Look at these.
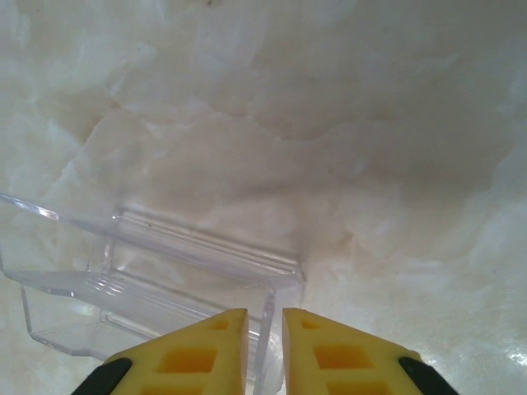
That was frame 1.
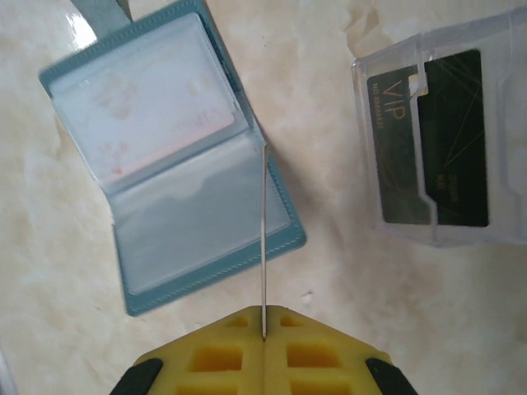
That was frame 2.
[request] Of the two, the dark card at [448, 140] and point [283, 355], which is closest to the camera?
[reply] Point [283, 355]
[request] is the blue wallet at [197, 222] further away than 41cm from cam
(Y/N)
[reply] N
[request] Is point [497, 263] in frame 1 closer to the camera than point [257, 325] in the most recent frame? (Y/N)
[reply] N
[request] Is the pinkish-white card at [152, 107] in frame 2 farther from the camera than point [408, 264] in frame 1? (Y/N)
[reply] Y
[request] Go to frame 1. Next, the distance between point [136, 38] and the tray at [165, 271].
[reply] ~11.6cm
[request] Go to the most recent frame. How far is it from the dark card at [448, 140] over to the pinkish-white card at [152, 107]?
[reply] ~15.8cm
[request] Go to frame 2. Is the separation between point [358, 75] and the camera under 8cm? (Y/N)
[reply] N
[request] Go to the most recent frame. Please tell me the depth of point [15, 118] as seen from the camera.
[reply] ~19.4cm
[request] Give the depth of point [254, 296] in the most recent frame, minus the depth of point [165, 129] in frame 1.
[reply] 6.0cm
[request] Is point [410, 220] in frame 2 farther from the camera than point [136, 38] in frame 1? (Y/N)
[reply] Y
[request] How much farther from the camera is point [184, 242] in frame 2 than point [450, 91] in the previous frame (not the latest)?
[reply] 5.5cm
